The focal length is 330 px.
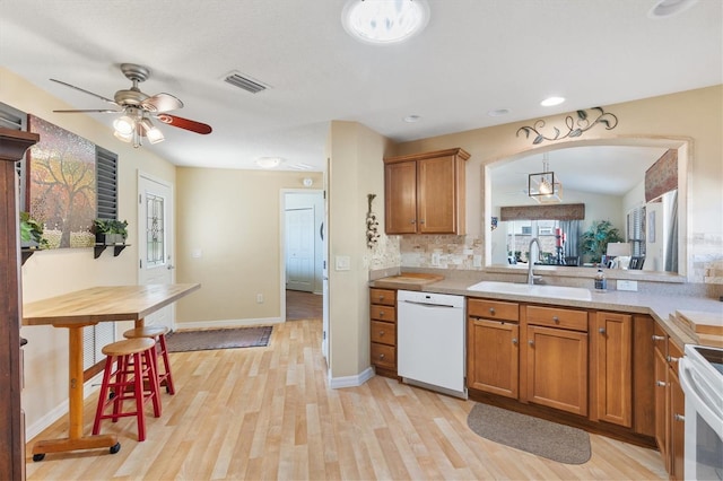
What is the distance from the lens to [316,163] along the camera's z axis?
4500mm

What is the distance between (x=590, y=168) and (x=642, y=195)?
0.81 m

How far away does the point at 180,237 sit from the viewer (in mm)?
4691

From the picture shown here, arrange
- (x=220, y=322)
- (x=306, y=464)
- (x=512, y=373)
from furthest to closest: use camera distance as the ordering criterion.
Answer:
(x=220, y=322)
(x=512, y=373)
(x=306, y=464)

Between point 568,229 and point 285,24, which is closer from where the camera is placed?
point 285,24

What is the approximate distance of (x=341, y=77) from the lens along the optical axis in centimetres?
211

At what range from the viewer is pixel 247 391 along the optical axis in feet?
9.18

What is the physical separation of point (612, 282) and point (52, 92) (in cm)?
440

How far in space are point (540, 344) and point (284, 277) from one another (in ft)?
12.1

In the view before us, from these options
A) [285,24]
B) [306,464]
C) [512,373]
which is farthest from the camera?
[512,373]

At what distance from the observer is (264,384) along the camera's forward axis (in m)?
2.92

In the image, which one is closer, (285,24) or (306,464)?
(285,24)

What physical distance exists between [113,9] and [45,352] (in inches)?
91.2

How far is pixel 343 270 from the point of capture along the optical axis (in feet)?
9.66

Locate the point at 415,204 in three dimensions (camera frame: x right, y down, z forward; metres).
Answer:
(0.53, -0.35, 3.20)

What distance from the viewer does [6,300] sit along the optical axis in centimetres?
98

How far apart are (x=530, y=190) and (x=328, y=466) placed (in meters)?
4.56

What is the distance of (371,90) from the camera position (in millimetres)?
2318

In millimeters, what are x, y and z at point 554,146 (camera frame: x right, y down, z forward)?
(1651, -809, 2795)

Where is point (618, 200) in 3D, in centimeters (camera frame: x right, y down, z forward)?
(510, -80, 647)

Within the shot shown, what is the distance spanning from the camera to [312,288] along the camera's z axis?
7.62 metres

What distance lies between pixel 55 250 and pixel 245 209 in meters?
2.60

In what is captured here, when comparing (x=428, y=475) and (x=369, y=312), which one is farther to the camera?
(x=369, y=312)
